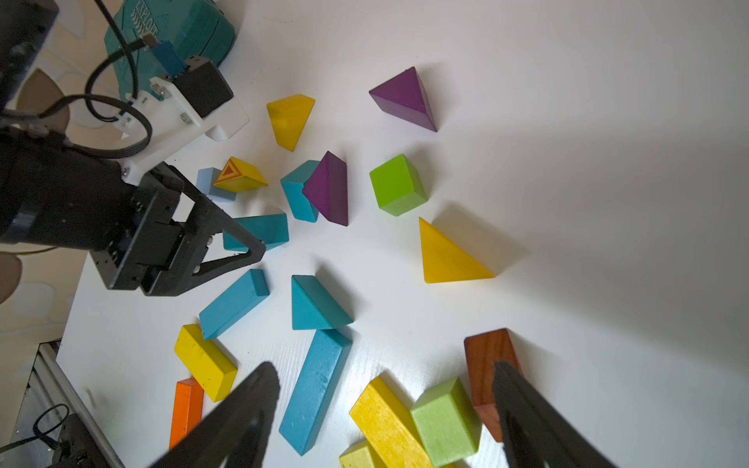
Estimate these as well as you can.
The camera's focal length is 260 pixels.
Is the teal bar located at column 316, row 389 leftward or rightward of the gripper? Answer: left
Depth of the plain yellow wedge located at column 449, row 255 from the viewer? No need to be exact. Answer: ~17 centimeters
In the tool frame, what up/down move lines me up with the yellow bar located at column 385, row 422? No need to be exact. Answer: 11 centimeters down
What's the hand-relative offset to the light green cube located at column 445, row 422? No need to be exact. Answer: 4 centimeters to the right, 8 centimeters down, 3 centimeters forward
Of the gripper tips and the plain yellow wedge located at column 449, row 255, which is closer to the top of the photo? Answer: the plain yellow wedge located at column 449, row 255
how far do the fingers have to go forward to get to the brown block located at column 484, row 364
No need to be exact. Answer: ~5 centimeters
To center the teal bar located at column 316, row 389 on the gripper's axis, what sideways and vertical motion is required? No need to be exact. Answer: 5 centimeters to the left, 11 centimeters down
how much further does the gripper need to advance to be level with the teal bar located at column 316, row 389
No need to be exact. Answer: ~7 centimeters
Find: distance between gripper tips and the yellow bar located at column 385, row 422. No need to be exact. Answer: ~12 centimeters
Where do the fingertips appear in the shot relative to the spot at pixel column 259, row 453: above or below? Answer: above
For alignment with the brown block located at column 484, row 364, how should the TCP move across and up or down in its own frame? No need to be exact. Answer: 6 centimeters to the right, 5 centimeters down
